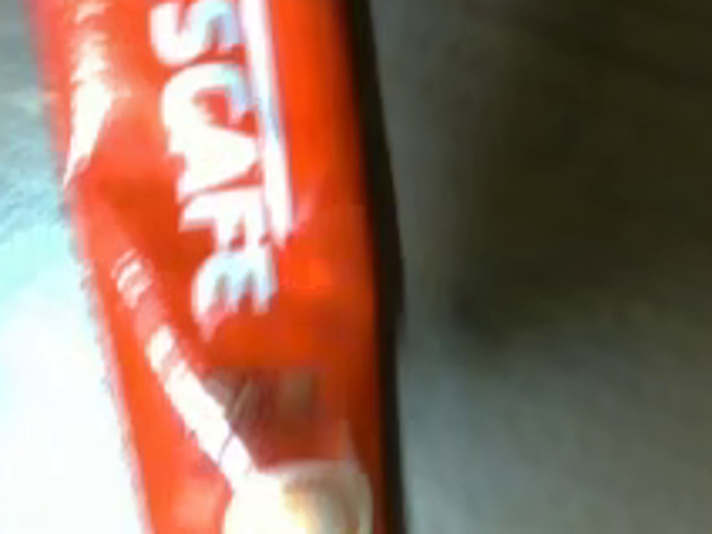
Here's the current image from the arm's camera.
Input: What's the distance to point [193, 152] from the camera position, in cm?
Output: About 10.3cm.
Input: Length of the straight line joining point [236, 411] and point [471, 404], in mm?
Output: About 26mm.
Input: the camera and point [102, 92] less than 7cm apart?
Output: Nope.
